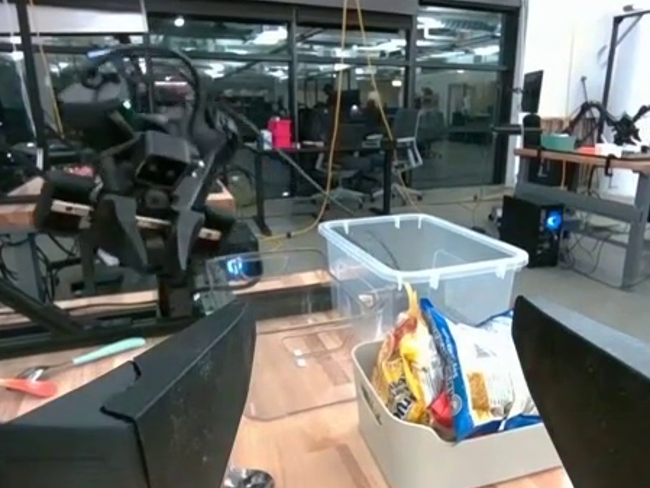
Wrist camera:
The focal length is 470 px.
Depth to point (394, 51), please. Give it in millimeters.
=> 5074mm
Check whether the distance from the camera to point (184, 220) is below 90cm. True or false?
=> true
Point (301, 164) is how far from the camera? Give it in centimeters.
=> 450cm
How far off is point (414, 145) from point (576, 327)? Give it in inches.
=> 200in
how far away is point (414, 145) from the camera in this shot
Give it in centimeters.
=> 496cm
